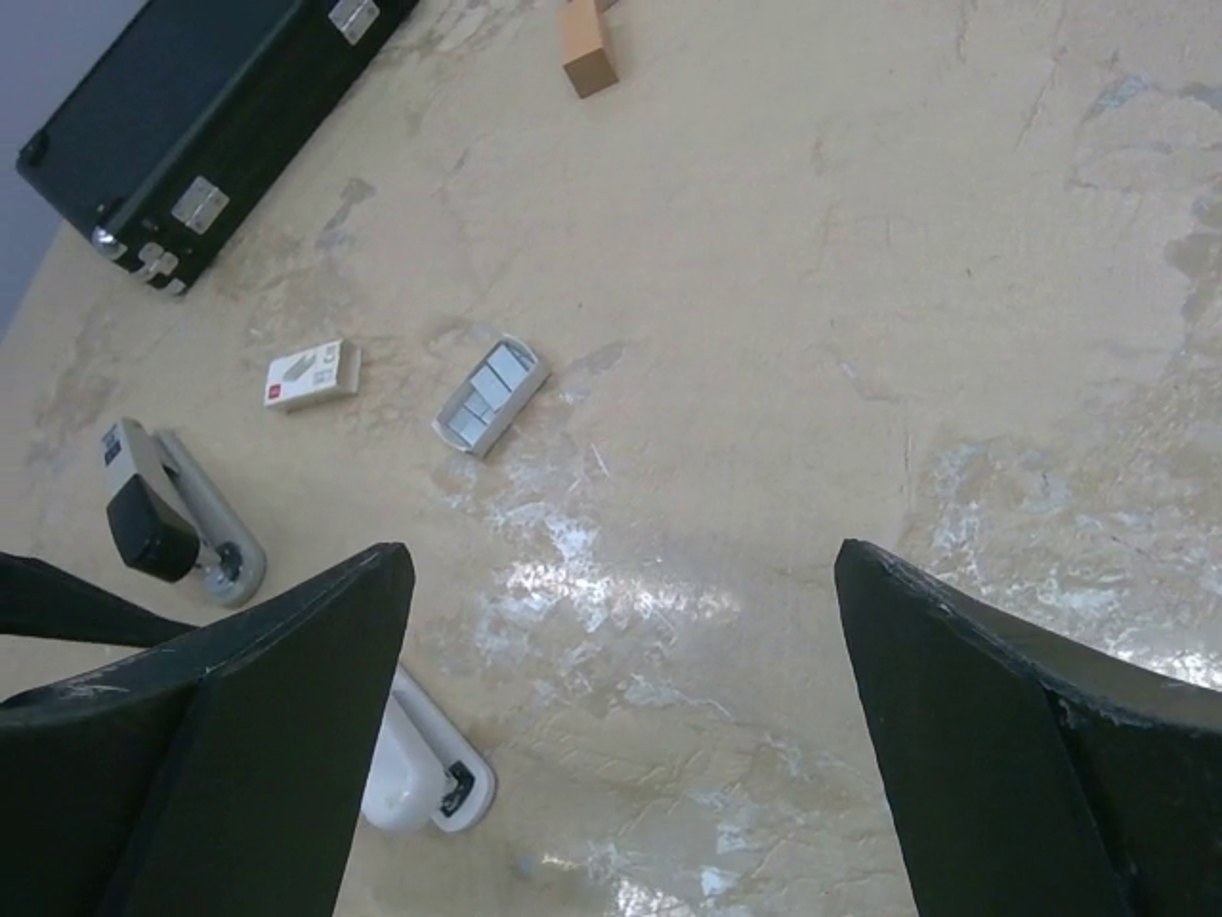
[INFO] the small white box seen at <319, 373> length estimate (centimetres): 5.6
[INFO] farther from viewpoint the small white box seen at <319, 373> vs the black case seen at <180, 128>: black case
